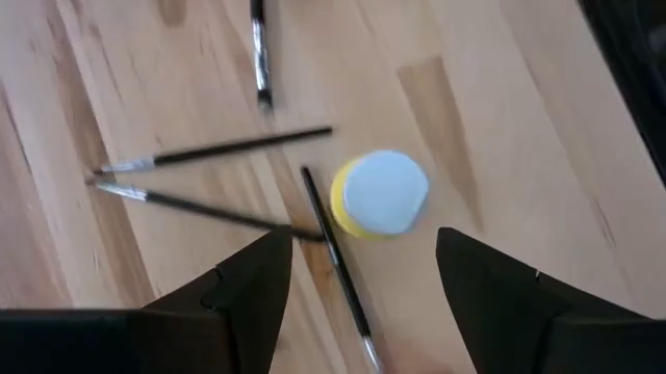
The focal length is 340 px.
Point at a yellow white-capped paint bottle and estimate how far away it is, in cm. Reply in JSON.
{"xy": [380, 187], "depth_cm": 10.9}
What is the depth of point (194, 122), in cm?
20.6
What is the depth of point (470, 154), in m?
0.212
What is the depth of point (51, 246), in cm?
19.4
